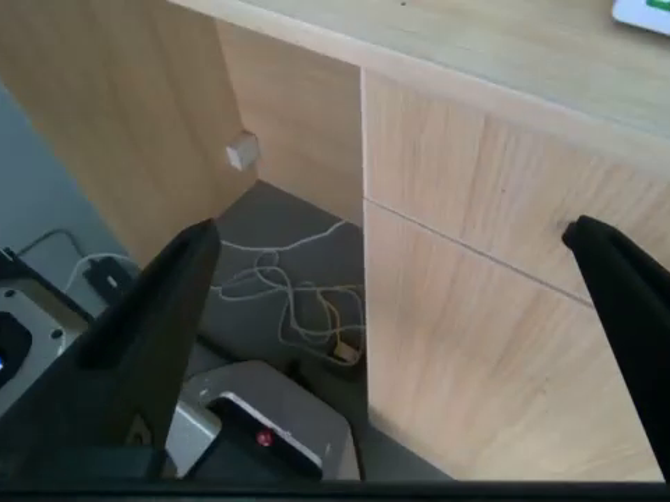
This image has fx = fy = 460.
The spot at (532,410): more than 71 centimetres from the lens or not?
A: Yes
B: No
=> B: No
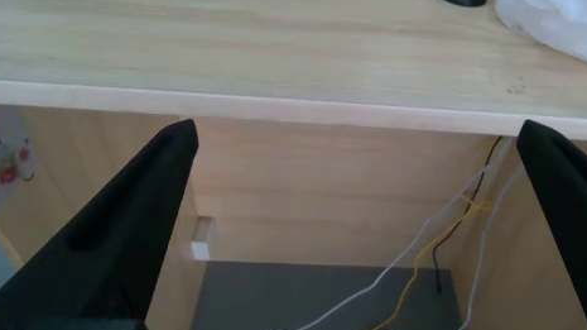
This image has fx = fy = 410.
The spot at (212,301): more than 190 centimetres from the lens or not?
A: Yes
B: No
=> B: No
